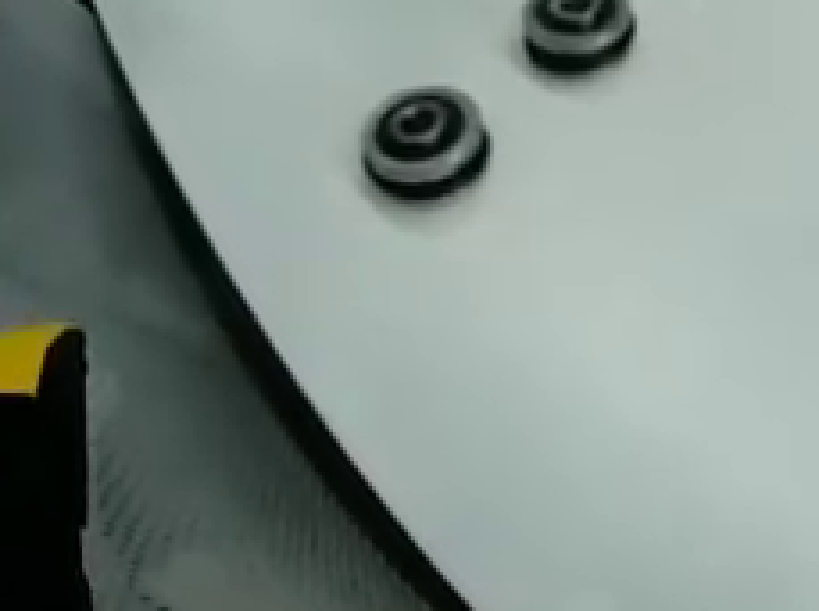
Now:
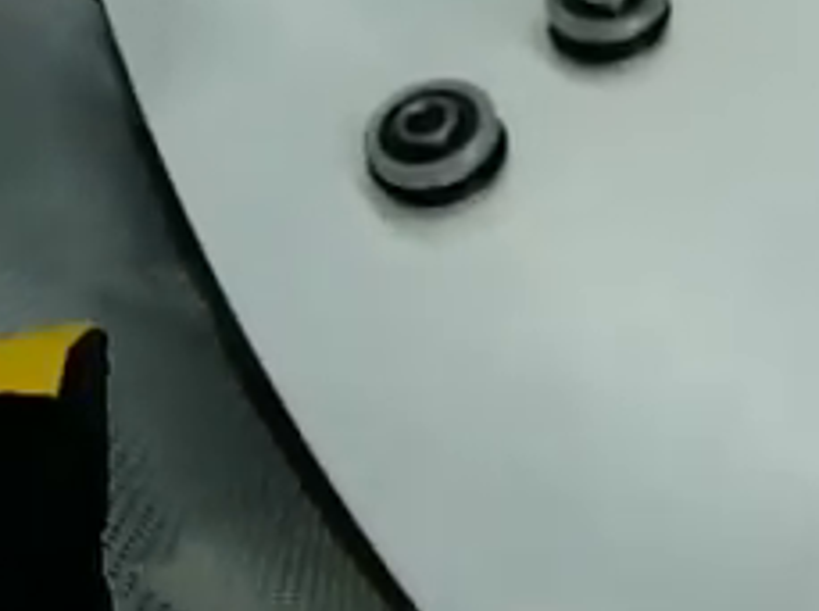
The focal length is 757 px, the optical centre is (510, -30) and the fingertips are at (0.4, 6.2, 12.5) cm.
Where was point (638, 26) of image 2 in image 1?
[607, 40]
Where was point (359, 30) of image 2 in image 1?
[342, 41]
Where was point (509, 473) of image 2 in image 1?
[505, 438]
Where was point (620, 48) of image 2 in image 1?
[591, 59]
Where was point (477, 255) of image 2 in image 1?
[468, 249]
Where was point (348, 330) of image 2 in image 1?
[352, 313]
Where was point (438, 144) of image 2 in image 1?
[428, 145]
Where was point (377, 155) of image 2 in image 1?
[372, 153]
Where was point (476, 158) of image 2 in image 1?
[462, 158]
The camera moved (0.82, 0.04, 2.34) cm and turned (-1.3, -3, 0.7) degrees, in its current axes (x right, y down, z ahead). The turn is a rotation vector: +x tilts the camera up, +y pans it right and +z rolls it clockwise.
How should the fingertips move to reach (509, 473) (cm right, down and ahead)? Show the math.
Match in image 1: (505, 438)
Lens distortion: too large to triangulate
Depth: about 14.8 cm
Right of the camera: about 0.0 cm
Down from the camera: about 11.7 cm
From the fingertips = (right, down, depth) - fingertips = (0.0, 11.7, 14.8) - (0.4, 6.2, 12.5) = (-0.4, 5.5, 2.3) cm
Would closing now pinch that exact spot? no
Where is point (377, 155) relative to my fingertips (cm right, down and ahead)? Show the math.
Match in image 1: (372, 153)
Lens distortion: small
Without the rotation = (372, 153) rotated by (1.3, 3, -0.7) degrees = (415, 135)
Disparity in x = 415 - 377 = 38 px
Pixels from centre = 415 - 510 = -95 px
Depth = (focal length * move right - pixels from centre * move ahead) / disparity = (757 * 0.82 - (-95) * 2.34) / 38 = (620.74 - (-222.3)) / 38 = 843.04 / 38 = 22.2 cm
Right of the camera: about -4.0 cm
Down from the camera: about 5.6 cm
From the fingertips = (right, down, depth) - fingertips = (-4.0, 5.6, 22.2) - (0.4, 6.2, 12.5) = (-4.4, -0.6, 9.7) cm
Would closing now pinch that exact spot? no
